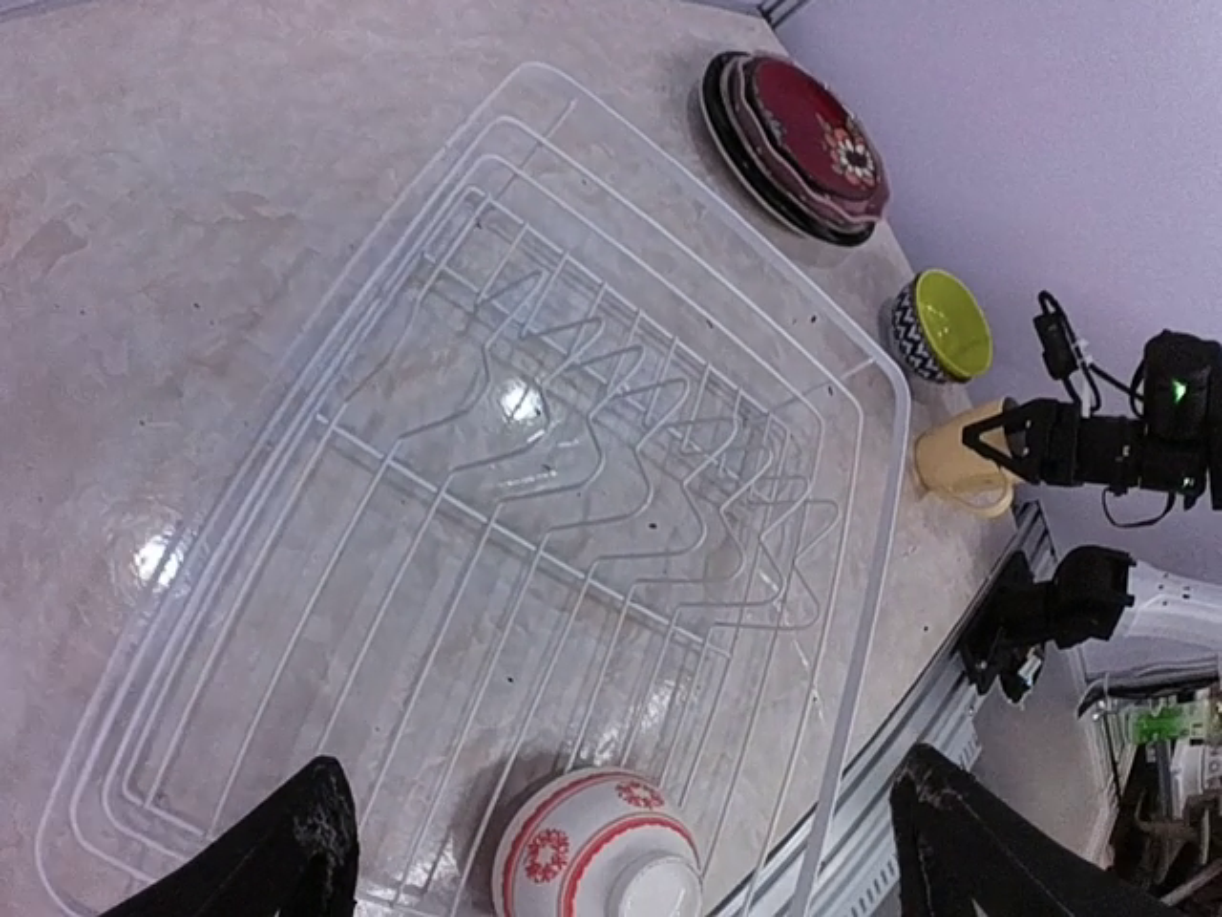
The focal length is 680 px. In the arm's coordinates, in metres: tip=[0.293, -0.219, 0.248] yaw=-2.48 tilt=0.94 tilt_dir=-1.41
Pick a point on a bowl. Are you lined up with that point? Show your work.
Bowl: pixel (596, 845)
Spot straight below the gripper: (341, 711)
Offset right in the picture ~ 0.103 m
Offset up in the picture ~ -0.058 m
Picture right, in the arm's axes = (cos(yaw), sin(yaw)) = (cos(-2.48), sin(-2.48)) = (-0.789, -0.614)
Picture up, in the arm's axes = (-sin(yaw), cos(yaw)) = (0.614, -0.789)
Move = offset right * picture right + offset up * picture up = 0.103 * (-0.789, -0.614) + (-0.058) * (0.614, -0.789) = (-0.117, -0.017) m
Goal = tip + move = (0.293, -0.219) + (-0.117, -0.017) = (0.176, -0.236) m
Distance to move = sqrt((-0.117)**2 + (-0.017)**2) = 0.118 m
Lined up (within 0.02 m)? 0.118 >= 0.02, so no
